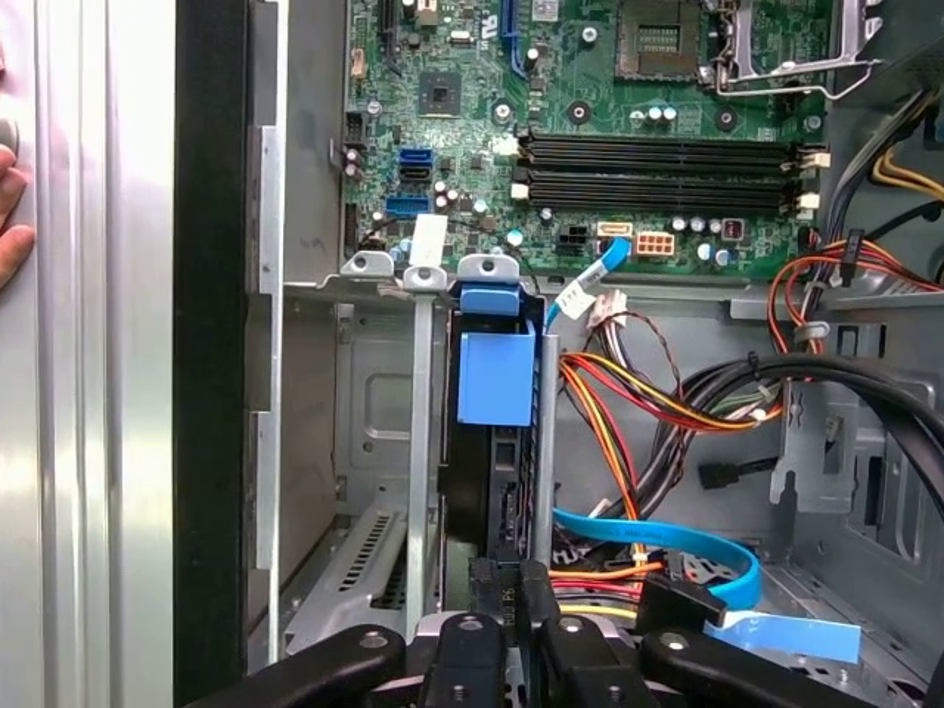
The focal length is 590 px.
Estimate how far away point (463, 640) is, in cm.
10.4
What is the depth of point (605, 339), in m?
0.300
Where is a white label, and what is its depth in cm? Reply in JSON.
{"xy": [431, 224], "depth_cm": 24.7}
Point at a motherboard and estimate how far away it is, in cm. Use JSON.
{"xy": [565, 126], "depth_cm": 29.9}
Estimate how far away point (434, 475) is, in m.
0.175
